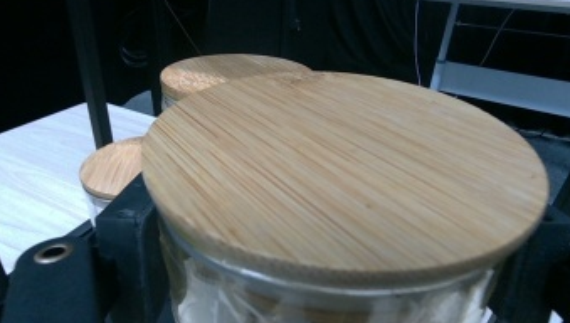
1. Where along the depth axis is the spot at pixel column 330, row 180, counting from the camera? Use a full sentence.
The spot at pixel column 330, row 180 sits about 64 millimeters away.
2. What's the depth of the spot at pixel column 330, row 138 in this frame? Tell me briefly.
75 millimeters or so.
3. Which of the spot at pixel column 266, row 204 or the spot at pixel column 73, row 187 is the shorter distance from the camera? Tell me briefly.
It's the spot at pixel column 266, row 204.
4. Tell me the distance between the camera and the spot at pixel column 404, row 145. Tell me briefly.
I'd estimate 74 millimeters.
5. What's the range from the camera to the spot at pixel column 34, row 172? Tell me briefly.
The depth is 382 millimeters.
6. Tell me the distance from the viewpoint to the spot at pixel column 453, row 164. Tell me briefly.
About 69 millimeters.
7. What is the distance between the spot at pixel column 330, row 138 and the spot at pixel column 34, row 172, measured point to point? Tell me briefly.
I'd say 412 millimeters.
